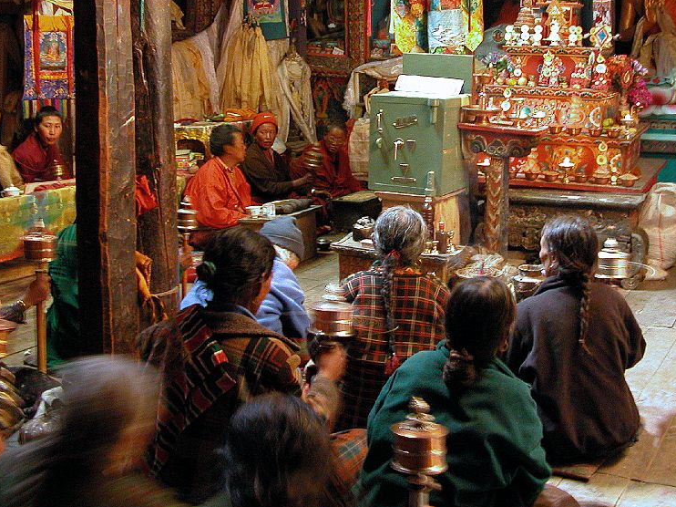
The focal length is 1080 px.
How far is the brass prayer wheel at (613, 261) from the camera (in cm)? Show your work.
Edge pixels: (613, 237), (613, 280)
Physical size ≈ 18.1 cm
Size in the image = 280 − 237 = 43 px
Depth = focal length × physical size / size in the image = 1080 × 18.1 / 43 = 454.6 cm
